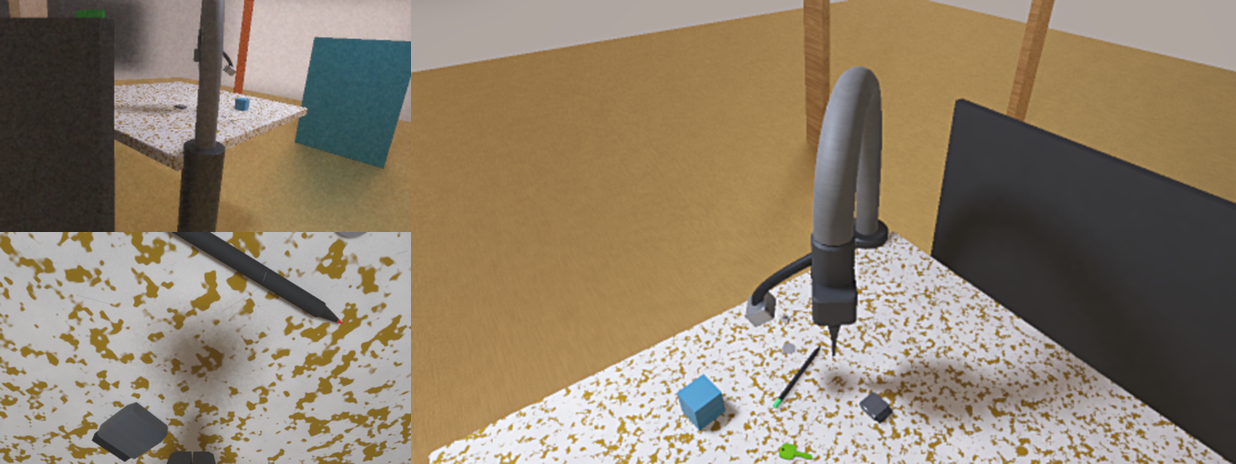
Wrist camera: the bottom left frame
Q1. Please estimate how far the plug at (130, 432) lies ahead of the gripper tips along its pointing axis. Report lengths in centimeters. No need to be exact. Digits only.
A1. 6

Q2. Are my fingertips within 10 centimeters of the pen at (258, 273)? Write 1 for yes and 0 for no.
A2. 1

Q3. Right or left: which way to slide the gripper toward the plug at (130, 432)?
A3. left

